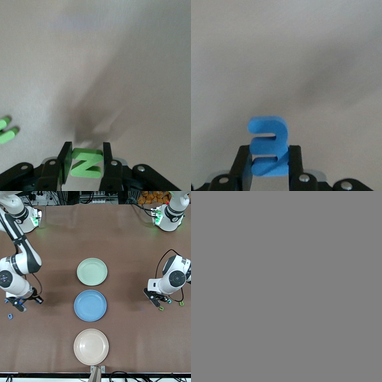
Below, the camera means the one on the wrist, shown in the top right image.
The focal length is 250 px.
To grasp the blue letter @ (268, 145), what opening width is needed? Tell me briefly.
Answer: Around 0.023 m across.
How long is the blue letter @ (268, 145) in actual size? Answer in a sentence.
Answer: That's around 0.036 m.
